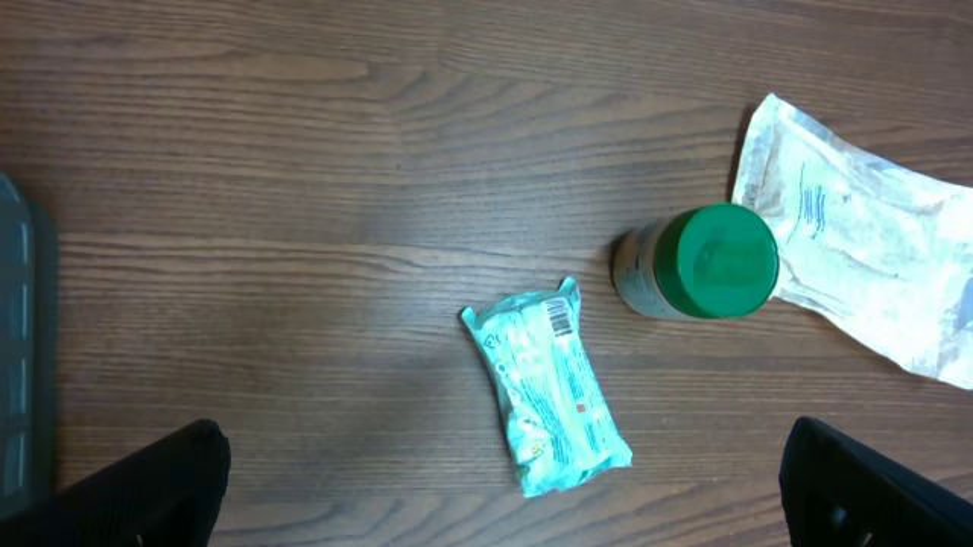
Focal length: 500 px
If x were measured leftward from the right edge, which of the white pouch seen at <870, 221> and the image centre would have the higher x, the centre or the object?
the centre
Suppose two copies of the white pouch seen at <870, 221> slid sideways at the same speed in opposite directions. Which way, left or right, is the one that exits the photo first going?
right
